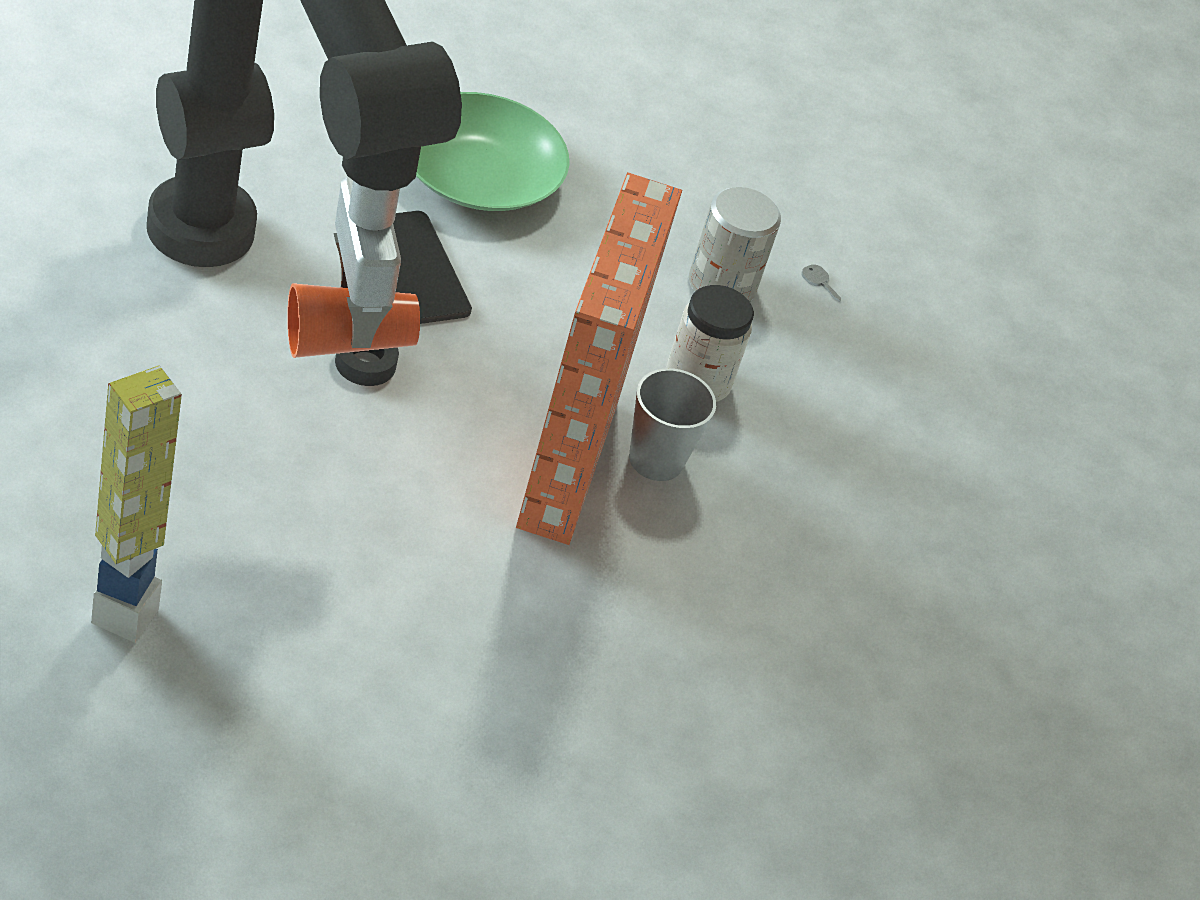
Planning a pinch grasp: is the cup near (668,421) narrower than the 10 centimeters finger gap?
=> yes
Planning a pinch grasp: is the jar narrower than the 9 centimeters finger gap?
=> yes
Can you estimate how far the key near (818,278) is from the cup near (668,421) in centimetres? Leave out the unit.
=> 32
So how far away from us is the key in this picture in centimetres? Leave out the unit.
=> 268
